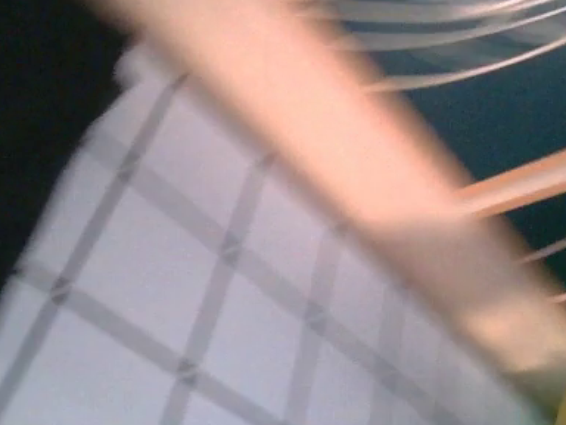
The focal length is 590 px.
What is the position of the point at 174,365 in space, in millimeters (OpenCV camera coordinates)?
(-69, 96, 369)

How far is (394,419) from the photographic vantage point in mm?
519

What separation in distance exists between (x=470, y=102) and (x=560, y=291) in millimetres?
257

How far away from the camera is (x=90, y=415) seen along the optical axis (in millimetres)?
318

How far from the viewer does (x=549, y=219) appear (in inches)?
20.47

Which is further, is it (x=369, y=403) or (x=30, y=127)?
(x=369, y=403)

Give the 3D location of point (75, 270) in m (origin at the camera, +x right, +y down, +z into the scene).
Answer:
(-0.122, 0.034, 0.338)

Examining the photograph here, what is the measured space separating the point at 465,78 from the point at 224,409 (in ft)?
0.946

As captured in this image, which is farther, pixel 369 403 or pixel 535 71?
pixel 369 403

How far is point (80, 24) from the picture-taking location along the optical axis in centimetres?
33.7

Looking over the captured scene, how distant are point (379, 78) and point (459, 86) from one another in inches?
2.31

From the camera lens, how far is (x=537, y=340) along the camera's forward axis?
0.664 meters

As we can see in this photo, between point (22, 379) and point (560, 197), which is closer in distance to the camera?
point (22, 379)

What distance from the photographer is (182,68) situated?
0.457 meters

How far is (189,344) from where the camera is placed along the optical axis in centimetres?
38.2

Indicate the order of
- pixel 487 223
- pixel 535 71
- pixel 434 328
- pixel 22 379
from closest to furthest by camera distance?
1. pixel 22 379
2. pixel 535 71
3. pixel 487 223
4. pixel 434 328

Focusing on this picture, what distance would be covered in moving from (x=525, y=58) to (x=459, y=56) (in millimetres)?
44

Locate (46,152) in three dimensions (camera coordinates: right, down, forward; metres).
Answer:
(-0.125, -0.032, 0.302)

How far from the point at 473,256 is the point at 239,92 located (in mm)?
282

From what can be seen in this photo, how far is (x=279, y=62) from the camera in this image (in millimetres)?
448

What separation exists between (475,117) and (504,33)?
0.075m

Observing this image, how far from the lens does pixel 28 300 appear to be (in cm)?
31.2

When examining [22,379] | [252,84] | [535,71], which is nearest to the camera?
[22,379]
